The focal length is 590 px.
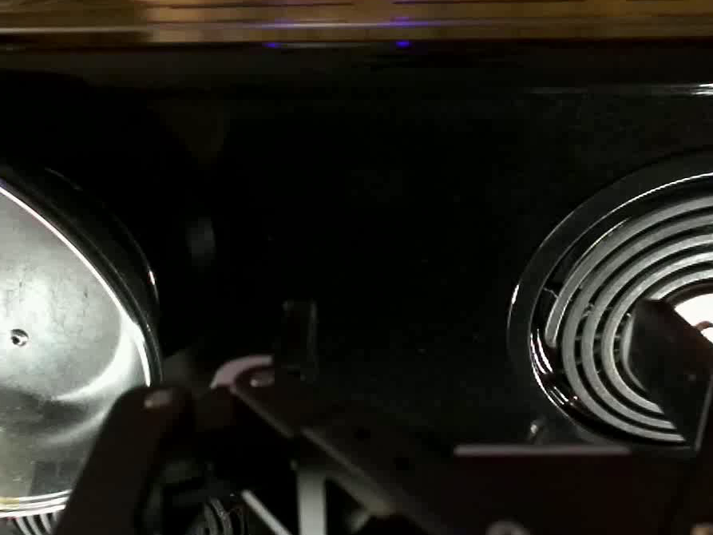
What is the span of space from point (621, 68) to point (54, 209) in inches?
11.37

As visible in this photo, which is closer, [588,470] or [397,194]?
[588,470]

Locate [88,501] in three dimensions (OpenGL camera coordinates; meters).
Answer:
(-0.038, -0.033, -0.085)

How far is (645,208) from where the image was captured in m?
0.326

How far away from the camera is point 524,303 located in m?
0.361

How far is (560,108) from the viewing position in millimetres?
307

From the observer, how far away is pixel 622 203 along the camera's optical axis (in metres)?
0.326

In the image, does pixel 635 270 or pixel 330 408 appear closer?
pixel 330 408

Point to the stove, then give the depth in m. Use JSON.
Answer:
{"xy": [364, 219], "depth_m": 0.349}

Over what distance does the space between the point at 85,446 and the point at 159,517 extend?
0.360 meters

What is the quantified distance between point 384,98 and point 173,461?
0.253 m

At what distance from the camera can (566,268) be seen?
0.346 m

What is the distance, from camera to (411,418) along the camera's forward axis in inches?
16.59

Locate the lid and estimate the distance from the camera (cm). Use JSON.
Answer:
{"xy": [37, 282], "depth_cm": 37.4}

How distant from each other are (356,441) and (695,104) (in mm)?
294

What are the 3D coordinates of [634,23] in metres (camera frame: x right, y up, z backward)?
(0.144, 0.127, -0.302)

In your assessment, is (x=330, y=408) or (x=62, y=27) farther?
(x=62, y=27)

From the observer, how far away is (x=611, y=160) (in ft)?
1.040

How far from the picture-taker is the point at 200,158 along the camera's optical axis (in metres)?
0.341
